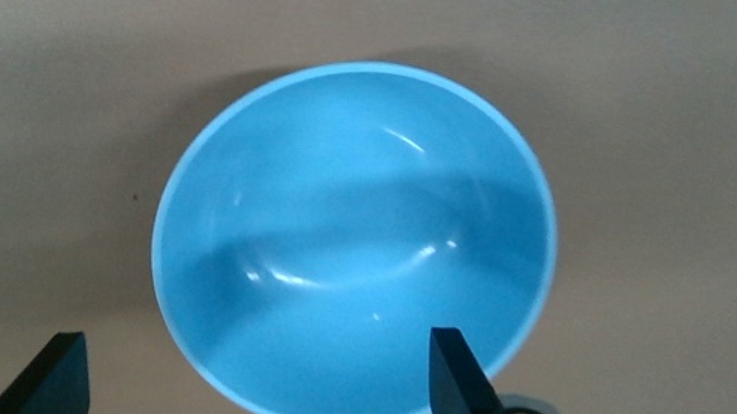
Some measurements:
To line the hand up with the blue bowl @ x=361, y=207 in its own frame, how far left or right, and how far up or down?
Right: 3.6 centimetres, up: 2.2 centimetres
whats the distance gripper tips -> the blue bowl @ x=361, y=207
Roughly 8.5 centimetres
